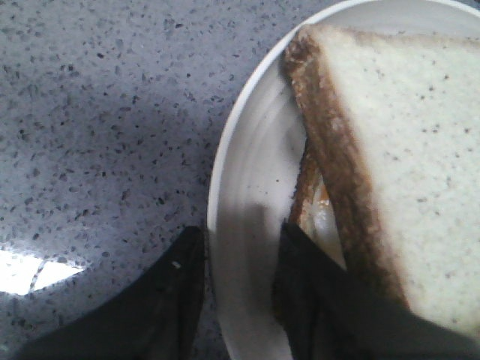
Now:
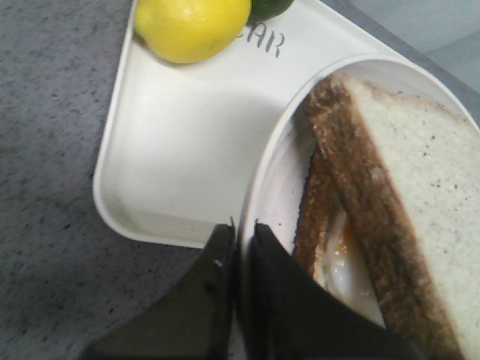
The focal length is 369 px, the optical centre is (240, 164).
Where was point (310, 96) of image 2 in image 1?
moved
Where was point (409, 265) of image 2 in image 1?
moved
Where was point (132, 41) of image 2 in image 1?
out of view
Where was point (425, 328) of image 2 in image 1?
moved
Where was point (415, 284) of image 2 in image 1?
moved
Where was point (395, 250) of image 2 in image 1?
moved
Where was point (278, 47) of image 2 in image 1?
out of view
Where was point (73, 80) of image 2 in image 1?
out of view
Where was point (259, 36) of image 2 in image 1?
out of view
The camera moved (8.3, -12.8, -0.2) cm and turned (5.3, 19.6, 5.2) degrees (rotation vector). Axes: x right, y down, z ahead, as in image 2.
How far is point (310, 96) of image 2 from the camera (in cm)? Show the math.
In image 1: it moved, so can't triangulate
Estimated depth ≈ 14.0 cm
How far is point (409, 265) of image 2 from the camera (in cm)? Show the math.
In image 1: it moved, so can't triangulate
Estimated depth ≈ 11.4 cm
